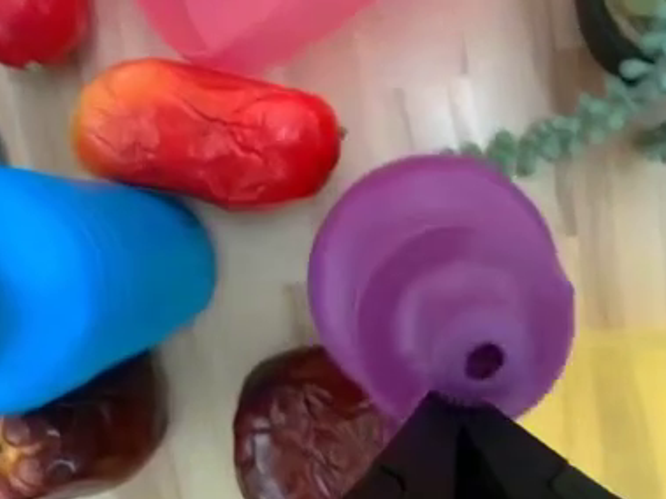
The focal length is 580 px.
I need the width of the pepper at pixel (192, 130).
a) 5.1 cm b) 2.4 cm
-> a) 5.1 cm
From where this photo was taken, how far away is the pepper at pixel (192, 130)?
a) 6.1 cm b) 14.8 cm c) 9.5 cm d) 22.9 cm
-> d) 22.9 cm
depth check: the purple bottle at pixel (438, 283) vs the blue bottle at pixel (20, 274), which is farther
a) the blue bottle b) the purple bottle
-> a) the blue bottle
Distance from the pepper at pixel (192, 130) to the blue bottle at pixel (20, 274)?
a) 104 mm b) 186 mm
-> a) 104 mm
